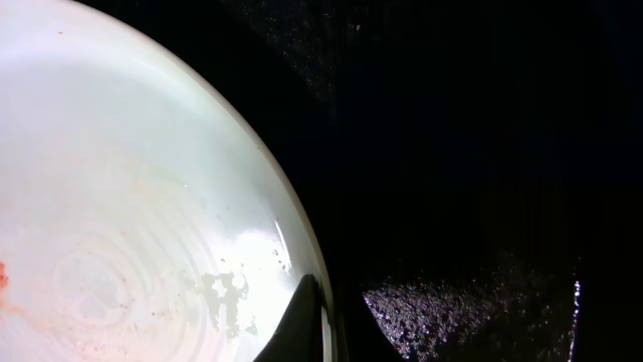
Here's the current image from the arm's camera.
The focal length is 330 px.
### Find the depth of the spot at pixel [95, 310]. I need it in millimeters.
Along the camera's viewing axis, the spot at pixel [95, 310] is 124 mm out.

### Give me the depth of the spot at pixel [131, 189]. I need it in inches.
Relative to the camera, the spot at pixel [131, 189] sits at a depth of 4.5 in.

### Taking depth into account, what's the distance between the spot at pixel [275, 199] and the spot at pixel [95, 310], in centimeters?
The actual distance between the spot at pixel [275, 199] and the spot at pixel [95, 310] is close to 8.7 cm.

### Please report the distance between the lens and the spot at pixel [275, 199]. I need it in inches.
From where the picture was taken, the spot at pixel [275, 199] is about 4.1 in away.

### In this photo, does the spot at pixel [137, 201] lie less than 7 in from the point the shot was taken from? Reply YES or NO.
YES

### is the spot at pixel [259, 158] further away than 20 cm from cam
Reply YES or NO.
NO

